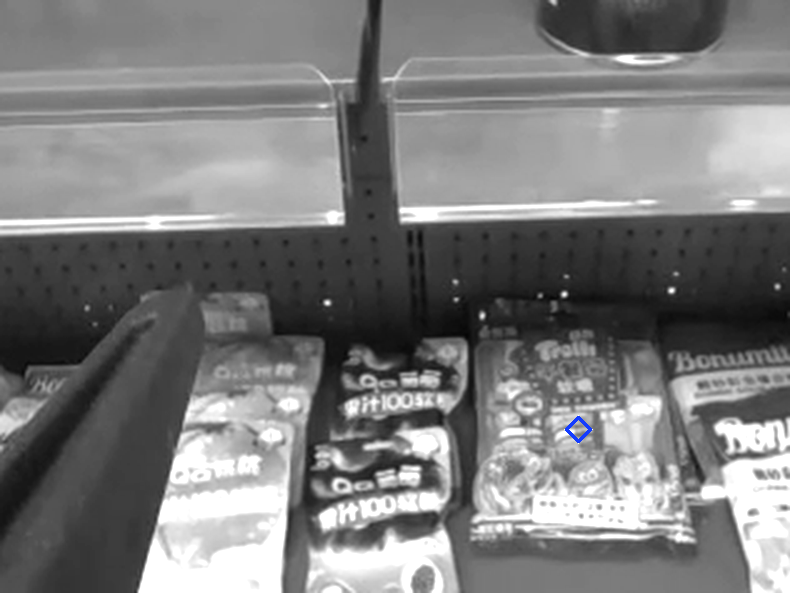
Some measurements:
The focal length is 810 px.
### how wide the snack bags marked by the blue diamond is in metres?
0.160 metres

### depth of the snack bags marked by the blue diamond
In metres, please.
0.631 metres

